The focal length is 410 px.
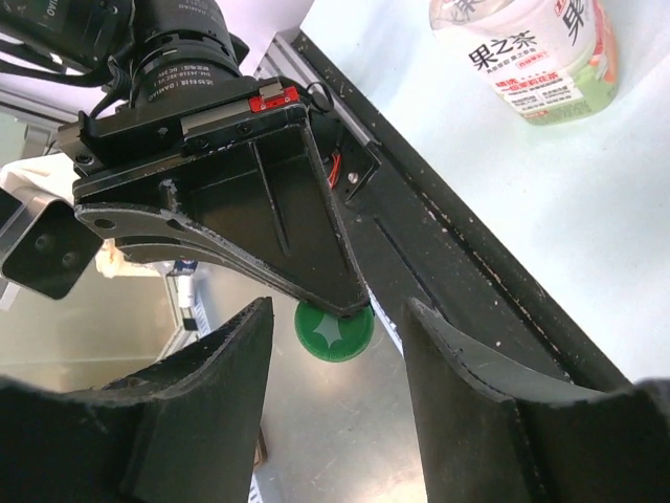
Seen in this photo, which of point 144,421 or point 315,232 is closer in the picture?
point 144,421

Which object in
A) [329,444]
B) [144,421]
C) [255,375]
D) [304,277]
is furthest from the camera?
[329,444]

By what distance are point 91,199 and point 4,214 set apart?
1.84 inches

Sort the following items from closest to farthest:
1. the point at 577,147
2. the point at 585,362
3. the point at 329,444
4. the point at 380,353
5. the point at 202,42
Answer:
the point at 202,42, the point at 585,362, the point at 577,147, the point at 380,353, the point at 329,444

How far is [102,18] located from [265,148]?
10.1cm

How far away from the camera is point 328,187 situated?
167mm

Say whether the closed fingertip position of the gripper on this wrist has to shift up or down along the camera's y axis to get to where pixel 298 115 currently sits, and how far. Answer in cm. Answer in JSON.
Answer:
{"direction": "up", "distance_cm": 7.3}

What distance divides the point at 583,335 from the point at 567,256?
6.8cm

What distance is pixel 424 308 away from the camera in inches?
4.75

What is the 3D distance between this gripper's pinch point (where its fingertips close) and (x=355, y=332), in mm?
14

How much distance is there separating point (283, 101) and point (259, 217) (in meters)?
0.05

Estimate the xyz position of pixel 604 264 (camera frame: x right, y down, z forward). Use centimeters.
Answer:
(21.8, 0.9, 33.3)

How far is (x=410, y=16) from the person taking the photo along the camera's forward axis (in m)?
0.53

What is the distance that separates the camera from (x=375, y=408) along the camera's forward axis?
474mm

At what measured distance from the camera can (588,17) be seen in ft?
0.88

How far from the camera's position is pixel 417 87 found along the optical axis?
19.82 inches

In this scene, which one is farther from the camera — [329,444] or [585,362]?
[329,444]

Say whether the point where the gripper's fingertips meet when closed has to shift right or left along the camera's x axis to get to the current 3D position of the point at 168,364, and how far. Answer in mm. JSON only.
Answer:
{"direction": "left", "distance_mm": 34}

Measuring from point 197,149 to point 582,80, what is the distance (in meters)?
0.29

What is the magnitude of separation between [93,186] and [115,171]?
0.034ft

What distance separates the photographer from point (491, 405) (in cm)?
5.7

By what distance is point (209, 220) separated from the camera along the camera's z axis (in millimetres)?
170

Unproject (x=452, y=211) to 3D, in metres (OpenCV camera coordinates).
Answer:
(0.122, -0.046, 0.443)

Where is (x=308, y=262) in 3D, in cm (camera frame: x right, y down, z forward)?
(-1.2, 0.3, 15.6)

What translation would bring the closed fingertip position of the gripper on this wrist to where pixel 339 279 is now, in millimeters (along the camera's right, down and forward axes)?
(1, -7, 3)

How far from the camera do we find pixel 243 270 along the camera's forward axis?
17.6cm
